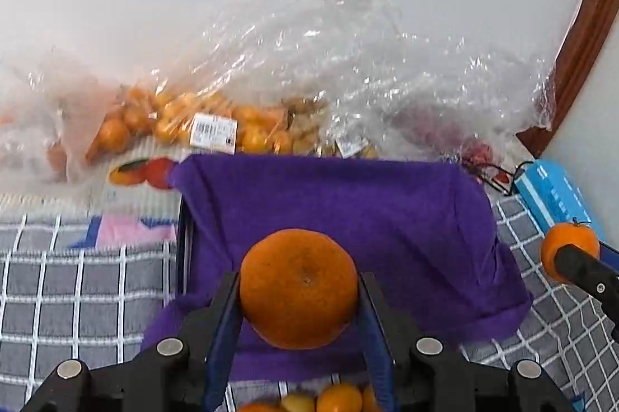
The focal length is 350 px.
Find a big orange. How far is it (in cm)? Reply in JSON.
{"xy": [299, 279], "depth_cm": 10.0}
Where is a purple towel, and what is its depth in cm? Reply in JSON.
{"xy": [414, 223], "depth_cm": 36.4}
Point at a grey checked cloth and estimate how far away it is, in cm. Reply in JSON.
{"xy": [19, 304], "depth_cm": 21.9}
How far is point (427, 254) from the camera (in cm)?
33.4
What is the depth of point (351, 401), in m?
0.210
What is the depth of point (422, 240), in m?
0.348
